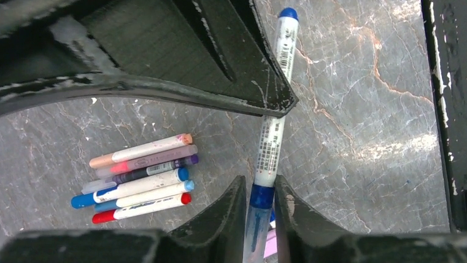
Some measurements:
Tool tip moves 20 centimeters along its heading. Still short of the thick pink-lilac pen at [178, 153] afterwards? Return a boolean.
False

Which way is the thick pink-lilac pen at [178, 153], left or right of the gripper jaws?
Left

